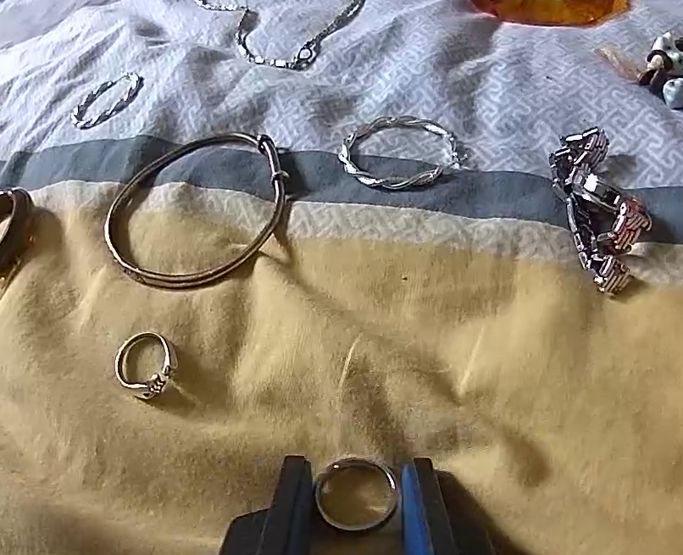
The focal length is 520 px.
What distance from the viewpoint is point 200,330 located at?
0.145 meters

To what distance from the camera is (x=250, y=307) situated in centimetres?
14.7

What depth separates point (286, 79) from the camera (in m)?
0.209

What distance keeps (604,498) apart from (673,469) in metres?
0.018

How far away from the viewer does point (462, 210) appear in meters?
0.150

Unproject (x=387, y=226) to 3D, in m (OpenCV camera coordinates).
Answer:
(0.013, -0.015, 0.152)

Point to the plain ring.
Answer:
[356, 493]

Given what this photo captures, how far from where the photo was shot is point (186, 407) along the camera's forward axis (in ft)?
0.435

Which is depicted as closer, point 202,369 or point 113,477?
point 113,477

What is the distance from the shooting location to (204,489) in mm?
113

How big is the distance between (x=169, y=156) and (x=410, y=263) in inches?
4.33

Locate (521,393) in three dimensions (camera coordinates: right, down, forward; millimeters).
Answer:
(41, 26, 113)

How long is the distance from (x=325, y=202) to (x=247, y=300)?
0.040 m

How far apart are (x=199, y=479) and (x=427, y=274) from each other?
0.258ft

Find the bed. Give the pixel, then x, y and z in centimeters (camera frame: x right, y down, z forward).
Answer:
(641, 406), at (6.8, 2.8, 10.2)

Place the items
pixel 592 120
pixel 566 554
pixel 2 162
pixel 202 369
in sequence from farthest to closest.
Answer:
pixel 2 162 > pixel 592 120 > pixel 202 369 > pixel 566 554

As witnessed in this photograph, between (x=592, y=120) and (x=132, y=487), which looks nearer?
(x=132, y=487)

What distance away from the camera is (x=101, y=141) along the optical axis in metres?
0.214

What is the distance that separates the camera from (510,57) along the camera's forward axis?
0.619ft
